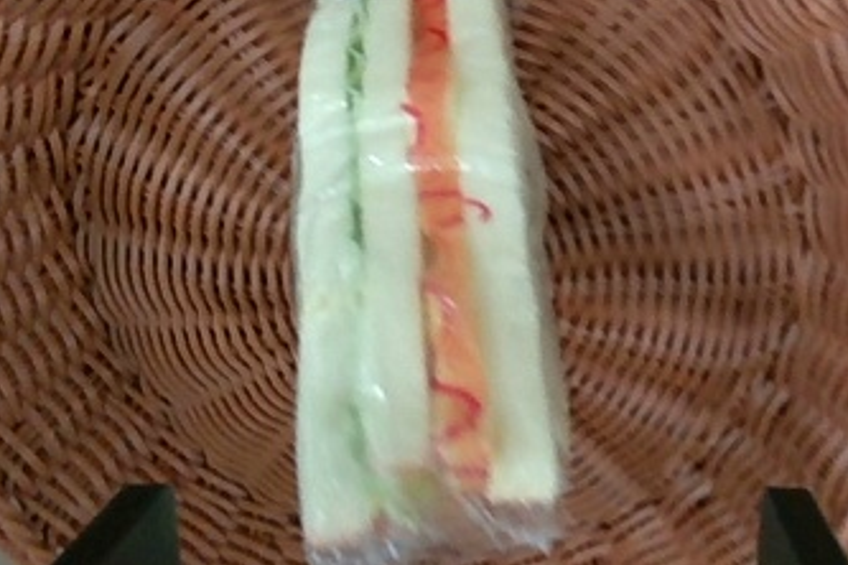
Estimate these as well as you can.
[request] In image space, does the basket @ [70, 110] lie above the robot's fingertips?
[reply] yep
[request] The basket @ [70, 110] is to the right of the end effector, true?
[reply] nope
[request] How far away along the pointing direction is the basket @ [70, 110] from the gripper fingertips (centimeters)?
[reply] 13.5 cm
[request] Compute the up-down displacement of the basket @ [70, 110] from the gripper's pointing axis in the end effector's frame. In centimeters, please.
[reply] up by 5.3 cm
